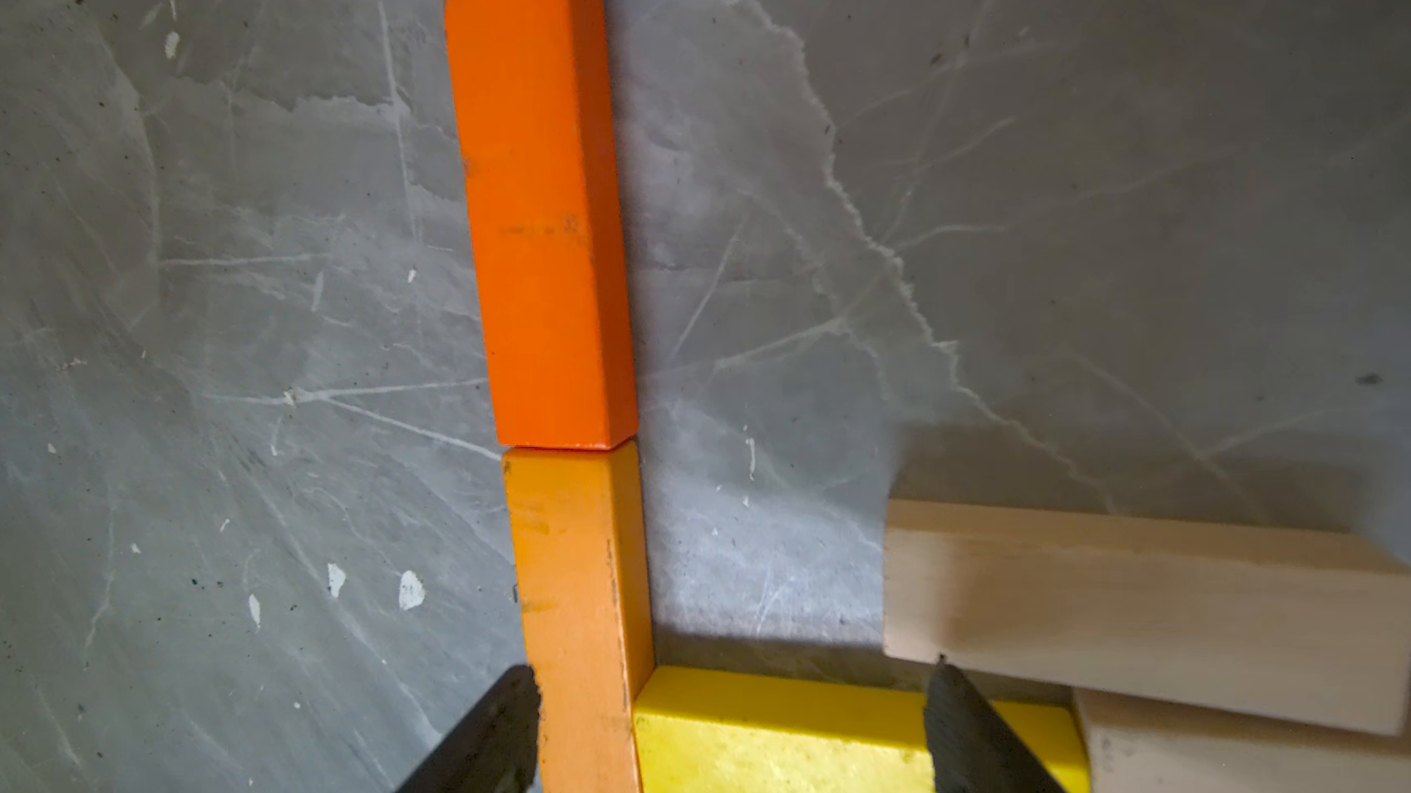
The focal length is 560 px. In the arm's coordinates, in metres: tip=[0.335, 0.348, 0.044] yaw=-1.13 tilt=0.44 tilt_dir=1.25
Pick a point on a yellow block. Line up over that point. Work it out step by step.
Yellow block: pixel (782, 764)
Where the gripper would land: (773, 589)
Offset right in the picture ≈ 0.006 m
Offset up in the picture ≈ -0.028 m
Picture right, in the arm's axes = (cos(yaw), sin(yaw)) = (cos(-1.13), sin(-1.13)) = (0.427, -0.904)
Picture up, in the arm's axes = (-sin(yaw), cos(yaw)) = (0.904, 0.427)
Move = offset right × picture right + offset up × picture up = 0.006 × (0.427, -0.904) + (-0.028) × (0.904, 0.427) = (-0.023, -0.017) m
Target = tip + move = (0.335, 0.348) + (-0.023, -0.017) = (0.312, 0.331) m
Length of the move = √((-0.023)² + (-0.017)²) = 0.029 m
Lined up before moving (within 0.02 m)? 0.029 ≥ 0.02, so no
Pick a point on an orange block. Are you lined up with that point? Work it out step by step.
Orange block: pixel (528, 36)
Where the gripper would land: (773, 589)
Offset right in the picture ≈ -0.047 m
Offset up in the picture ≈ 0.109 m
Picture right, in the arm's axes = (cos(yaw), sin(yaw)) = (cos(-1.13), sin(-1.13)) = (0.427, -0.904)
Picture up, in the arm's axes = (-sin(yaw), cos(yaw)) = (0.904, 0.427)
Move = offset right × picture right + offset up × picture up = -0.047 × (0.427, -0.904) + 0.109 × (0.904, 0.427) = (0.078, 0.089) m
Target = tip + move = (0.335, 0.348) + (0.078, 0.089) = (0.413, 0.437) m
Length of the move = √(0.078² + 0.089²) = 0.118 m
Lined up (within 0.02 m)? 0.118 ≥ 0.02, so no
